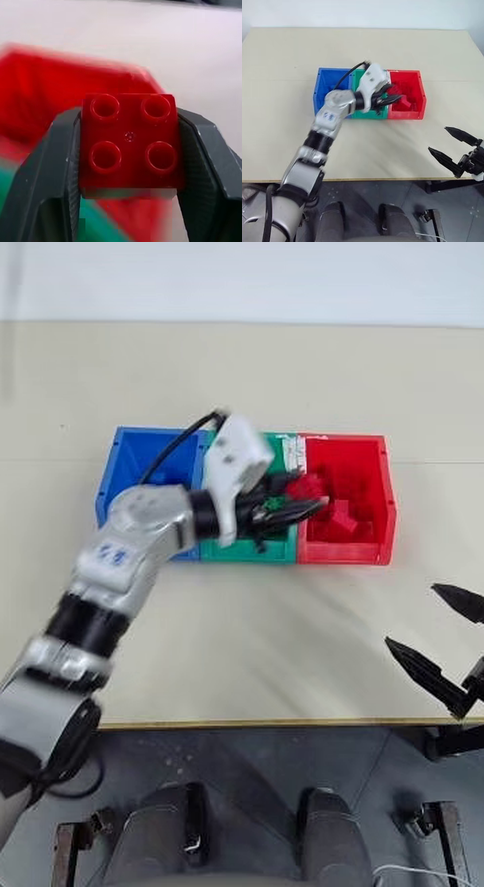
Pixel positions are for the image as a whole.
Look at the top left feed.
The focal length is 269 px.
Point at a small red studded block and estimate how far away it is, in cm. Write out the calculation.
Pixel: (130, 143)
Endpoints: (123, 94), (132, 188)
Size in pixels = √((132 − 123)² + (188 − 94)²) = 94 px
Actual size ≈ 3.2 cm
Distance = focal length × actual size / size in pixels = 269 × 3.2 / 94 = 9.2 cm
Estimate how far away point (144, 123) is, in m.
0.089
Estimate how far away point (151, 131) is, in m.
0.087
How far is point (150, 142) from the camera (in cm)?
8.5
